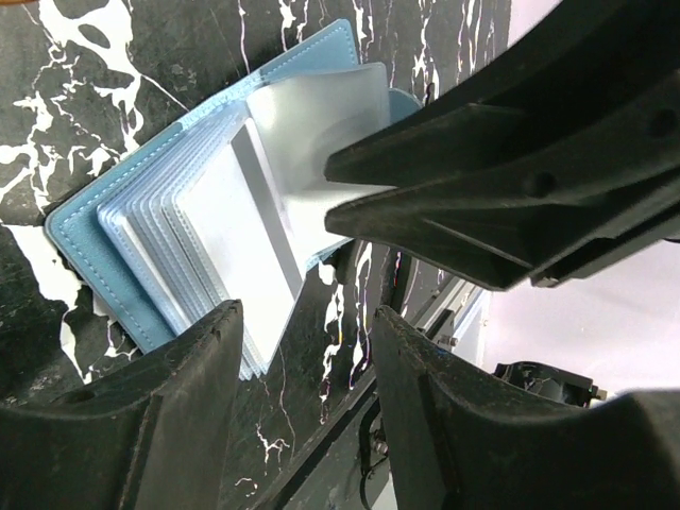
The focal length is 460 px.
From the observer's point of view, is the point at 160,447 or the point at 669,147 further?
the point at 669,147

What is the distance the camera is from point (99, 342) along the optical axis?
0.148 m

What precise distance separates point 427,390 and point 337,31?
19.7 centimetres

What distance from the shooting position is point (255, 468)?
0.810 ft

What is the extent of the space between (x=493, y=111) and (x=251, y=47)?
0.097 metres

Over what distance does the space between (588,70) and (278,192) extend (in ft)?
0.388

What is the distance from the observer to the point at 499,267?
7.53 inches

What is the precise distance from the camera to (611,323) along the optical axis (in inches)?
24.58

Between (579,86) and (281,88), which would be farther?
(281,88)

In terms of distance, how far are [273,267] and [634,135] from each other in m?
0.131

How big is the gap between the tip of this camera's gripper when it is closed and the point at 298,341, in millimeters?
115

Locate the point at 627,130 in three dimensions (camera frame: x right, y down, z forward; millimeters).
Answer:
(76, -33, 125)

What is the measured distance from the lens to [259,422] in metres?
0.242

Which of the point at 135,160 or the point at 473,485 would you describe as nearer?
the point at 473,485

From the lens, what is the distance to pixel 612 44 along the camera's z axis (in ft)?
0.472

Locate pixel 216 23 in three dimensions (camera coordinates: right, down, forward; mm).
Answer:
(-46, -85, 166)

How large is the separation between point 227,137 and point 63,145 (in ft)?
0.174

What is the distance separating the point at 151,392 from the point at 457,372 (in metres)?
0.056

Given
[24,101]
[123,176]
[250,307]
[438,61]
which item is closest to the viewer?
[24,101]

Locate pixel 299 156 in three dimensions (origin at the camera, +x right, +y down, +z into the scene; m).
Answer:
(-0.018, -0.042, 0.199)

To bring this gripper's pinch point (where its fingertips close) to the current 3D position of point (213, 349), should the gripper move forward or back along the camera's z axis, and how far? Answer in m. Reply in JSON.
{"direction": "back", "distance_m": 0.045}

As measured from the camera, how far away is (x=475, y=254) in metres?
0.194

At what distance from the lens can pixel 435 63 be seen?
352 millimetres

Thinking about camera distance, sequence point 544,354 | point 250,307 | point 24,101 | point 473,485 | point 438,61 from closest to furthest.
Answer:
point 473,485, point 24,101, point 250,307, point 438,61, point 544,354

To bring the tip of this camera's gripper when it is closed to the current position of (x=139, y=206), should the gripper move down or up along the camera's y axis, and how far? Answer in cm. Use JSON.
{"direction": "up", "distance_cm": 3.4}

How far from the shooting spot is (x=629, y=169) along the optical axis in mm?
125

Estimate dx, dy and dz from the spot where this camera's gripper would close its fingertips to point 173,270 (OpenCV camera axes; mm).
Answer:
(-44, -14, 0)
